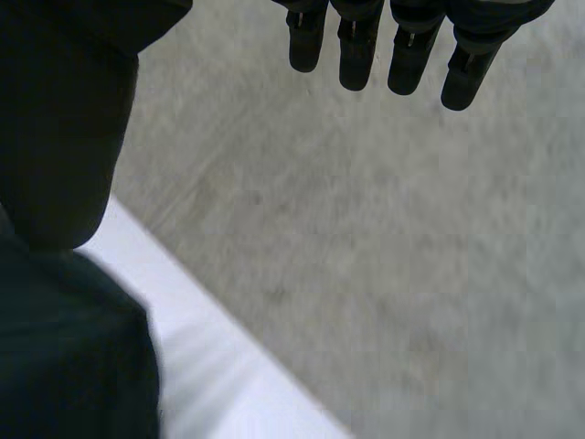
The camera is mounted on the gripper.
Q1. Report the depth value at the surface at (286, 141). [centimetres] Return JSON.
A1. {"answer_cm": 51.1}

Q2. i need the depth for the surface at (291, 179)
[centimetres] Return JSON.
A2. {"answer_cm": 50.9}

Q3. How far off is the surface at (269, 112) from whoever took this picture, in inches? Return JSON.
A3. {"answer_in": 20.4}

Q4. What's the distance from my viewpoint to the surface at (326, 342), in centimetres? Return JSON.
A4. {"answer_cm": 49.2}

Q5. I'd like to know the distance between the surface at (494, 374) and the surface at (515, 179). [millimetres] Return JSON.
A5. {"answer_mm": 246}

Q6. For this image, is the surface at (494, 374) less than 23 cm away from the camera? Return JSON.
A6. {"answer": false}

